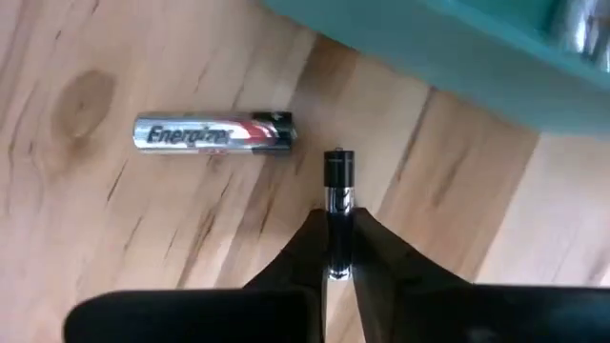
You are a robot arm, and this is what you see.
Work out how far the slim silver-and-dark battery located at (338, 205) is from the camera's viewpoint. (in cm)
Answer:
9.2
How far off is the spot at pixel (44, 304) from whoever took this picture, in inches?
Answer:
4.0
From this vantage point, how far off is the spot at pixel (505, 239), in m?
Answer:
0.101
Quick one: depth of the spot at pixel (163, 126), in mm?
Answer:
87
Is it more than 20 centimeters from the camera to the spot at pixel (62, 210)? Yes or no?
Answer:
No.
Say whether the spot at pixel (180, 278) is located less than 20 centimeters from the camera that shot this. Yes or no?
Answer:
Yes.
